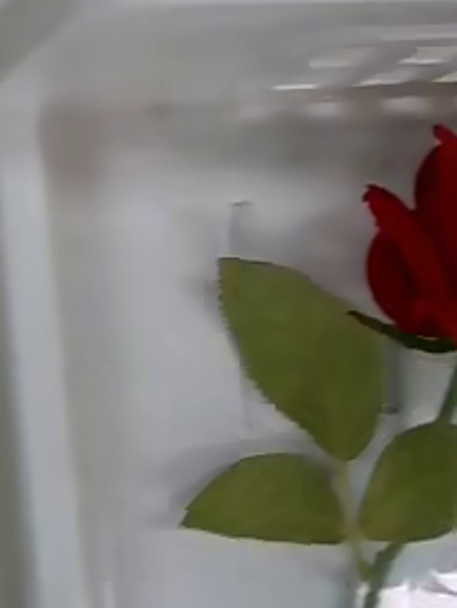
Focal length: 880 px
The actual distance between the spot at (196, 258) and the spot at (176, 276) is close to 0.8 centimetres.
The segment joining the spot at (369, 509) and the spot at (338, 183) has a length of 10.2 centimetres.
In camera coordinates, the spot at (176, 276) has a depth of 26.8 centimetres.
The distance between the lens and the spot at (32, 598) is 29.2 centimetres.
Along the camera's viewing axis, the spot at (196, 258) is 26.8 centimetres out.
In the real scene, the spot at (14, 21) and the spot at (289, 433) are separated by 15.3 centimetres, point to point.
From the lens, the spot at (369, 509) is about 27.6 centimetres away.
